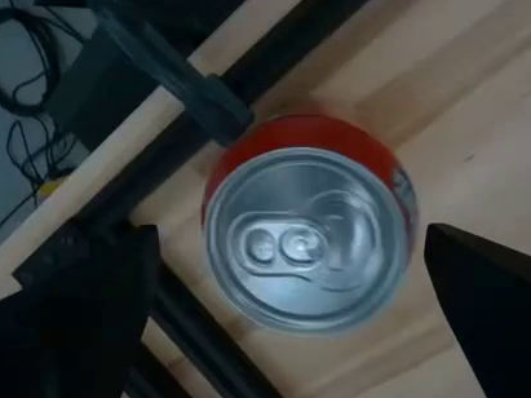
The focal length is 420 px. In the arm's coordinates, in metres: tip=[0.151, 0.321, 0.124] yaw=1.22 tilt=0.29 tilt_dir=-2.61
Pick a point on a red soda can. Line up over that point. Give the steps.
Red soda can: at (305, 239)
Going straight down, the gripper lands at: (290, 241)
Gap right in the picture ≈ 0.004 m
Gap up in the picture ≈ 0.001 m
Picture right, in the arm's axes = (cos(yaw), sin(yaw)) = (cos(1.22), sin(1.22)) = (0.344, 0.939)
Picture up, in the arm's axes = (-sin(yaw), cos(yaw)) = (-0.939, 0.344)
Move = gap right × picture right + gap up × picture up = 0.004 × (0.344, 0.939) + 0.001 × (-0.939, 0.344) = (0.000, 0.004) m
New position = tip + move = (0.151, 0.321) + (0.000, 0.004) = (0.151, 0.325) m
Length of the move = √(0.000² + 0.004²) = 0.004 m
Already lined up (within 0.02 m)? 0.004 < 0.02, so yes
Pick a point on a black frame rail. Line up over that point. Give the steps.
Black frame rail: at (288, 34)
Going straight down, the gripper lands at: (290, 241)
Gap right in the picture ≈ -0.015 m
Gap up in the picture ≈ 0.069 m
Picture right, in the arm's axes = (cos(yaw), sin(yaw)) = (cos(1.22), sin(1.22)) = (0.344, 0.939)
Picture up, in the arm's axes = (-sin(yaw), cos(yaw)) = (-0.939, 0.344)
Move = gap right × picture right + gap up × picture up = -0.015 × (0.344, 0.939) + 0.069 × (-0.939, 0.344) = (-0.070, 0.010) m
New position = tip + move = (0.151, 0.321) + (-0.070, 0.010) = (0.081, 0.331) m
Length of the move = √((-0.070)² + 0.010²) = 0.071 m
Already lined up (within 0.02 m)? 0.071 ≥ 0.02, so no
